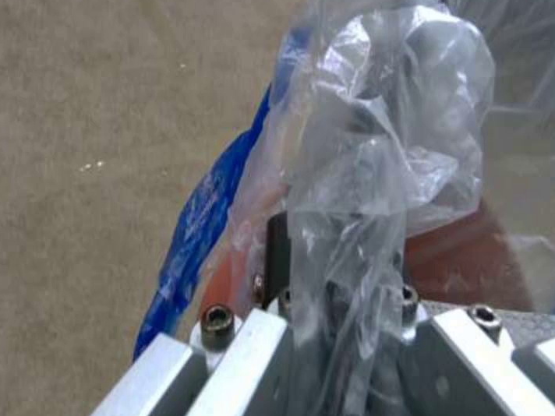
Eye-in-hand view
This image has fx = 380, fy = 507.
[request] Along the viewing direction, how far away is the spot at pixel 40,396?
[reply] The spot at pixel 40,396 sits about 0.388 meters away.
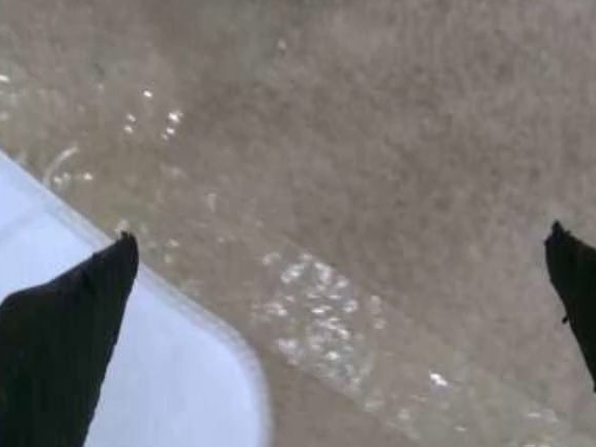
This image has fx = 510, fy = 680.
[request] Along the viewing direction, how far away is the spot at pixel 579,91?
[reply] The spot at pixel 579,91 sits about 0.315 meters away.
